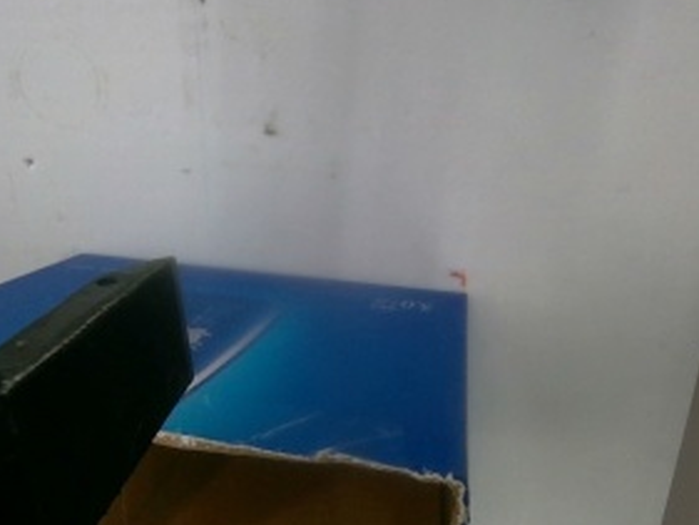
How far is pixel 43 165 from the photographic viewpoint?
34.4 centimetres

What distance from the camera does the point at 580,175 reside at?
0.282 metres

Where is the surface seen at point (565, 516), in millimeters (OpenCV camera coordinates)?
(145, 170, 348)

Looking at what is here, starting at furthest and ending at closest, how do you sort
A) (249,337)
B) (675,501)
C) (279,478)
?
(675,501) > (279,478) > (249,337)

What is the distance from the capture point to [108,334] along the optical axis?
0.259 feet

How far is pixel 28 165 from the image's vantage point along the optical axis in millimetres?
346

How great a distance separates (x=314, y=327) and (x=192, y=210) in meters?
0.122

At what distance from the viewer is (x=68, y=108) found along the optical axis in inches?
12.94

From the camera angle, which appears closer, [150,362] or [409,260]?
[150,362]

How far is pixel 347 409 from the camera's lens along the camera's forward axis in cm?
19.4

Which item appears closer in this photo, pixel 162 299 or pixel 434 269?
pixel 162 299

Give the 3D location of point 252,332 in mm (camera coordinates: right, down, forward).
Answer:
(-44, 32, 254)

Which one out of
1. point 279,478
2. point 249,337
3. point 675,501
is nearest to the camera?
point 249,337

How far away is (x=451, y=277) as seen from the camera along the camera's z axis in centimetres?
31.3

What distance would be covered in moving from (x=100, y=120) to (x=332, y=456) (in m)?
0.254

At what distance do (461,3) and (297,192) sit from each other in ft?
0.441

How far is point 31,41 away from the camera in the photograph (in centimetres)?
32.1

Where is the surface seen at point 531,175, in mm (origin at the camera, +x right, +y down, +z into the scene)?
(99, -48, 287)

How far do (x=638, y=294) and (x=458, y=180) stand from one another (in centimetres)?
12.2

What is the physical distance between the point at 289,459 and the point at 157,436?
4.3cm

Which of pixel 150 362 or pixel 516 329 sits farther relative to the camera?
pixel 516 329

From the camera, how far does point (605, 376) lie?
0.314 m

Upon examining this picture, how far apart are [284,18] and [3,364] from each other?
263 millimetres
